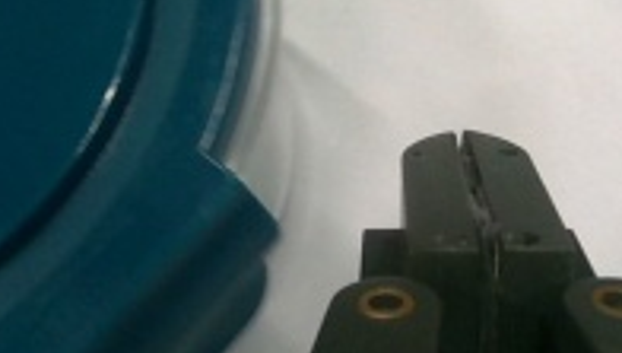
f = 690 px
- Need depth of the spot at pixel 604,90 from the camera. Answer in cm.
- 16.7 cm
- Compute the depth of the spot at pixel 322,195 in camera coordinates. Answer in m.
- 0.179 m
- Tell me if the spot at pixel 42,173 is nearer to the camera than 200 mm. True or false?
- True
